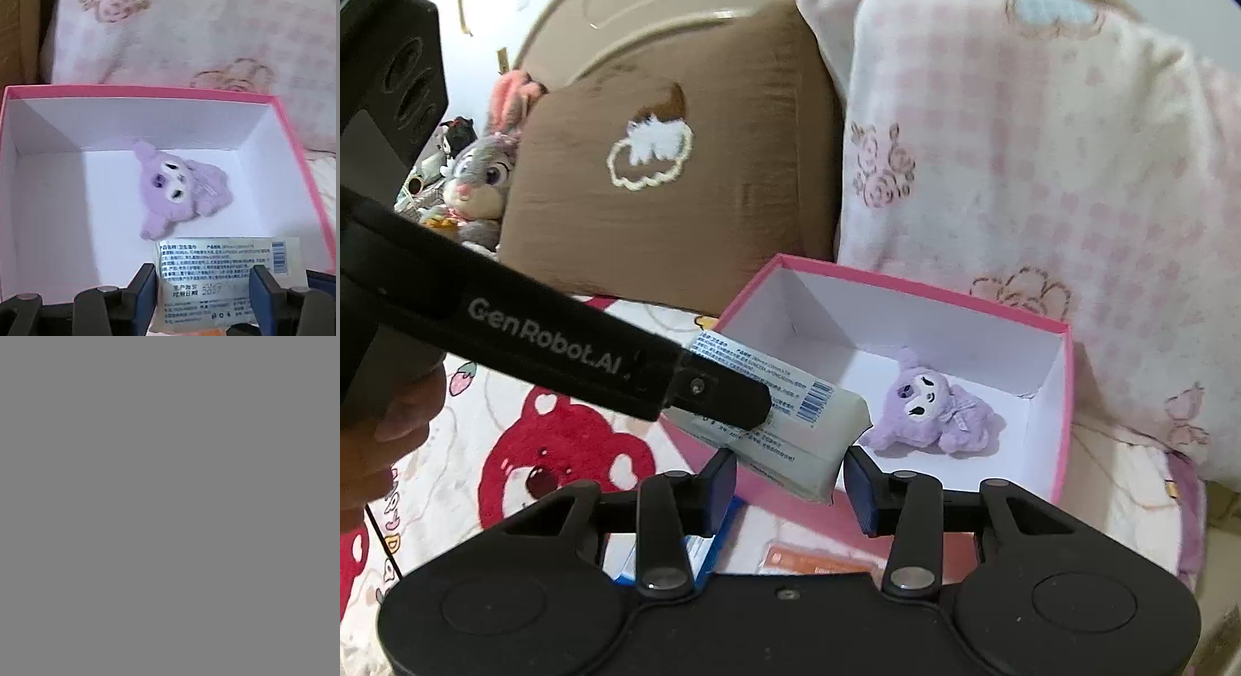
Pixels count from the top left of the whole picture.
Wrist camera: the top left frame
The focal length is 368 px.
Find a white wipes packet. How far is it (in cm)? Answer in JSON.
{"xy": [212, 278], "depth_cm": 15.2}
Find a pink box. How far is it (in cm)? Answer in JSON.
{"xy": [315, 199], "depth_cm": 34.6}
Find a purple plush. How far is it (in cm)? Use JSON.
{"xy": [178, 192], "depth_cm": 38.2}
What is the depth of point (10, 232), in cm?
29.1
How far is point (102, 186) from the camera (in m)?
0.389
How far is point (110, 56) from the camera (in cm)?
31.8
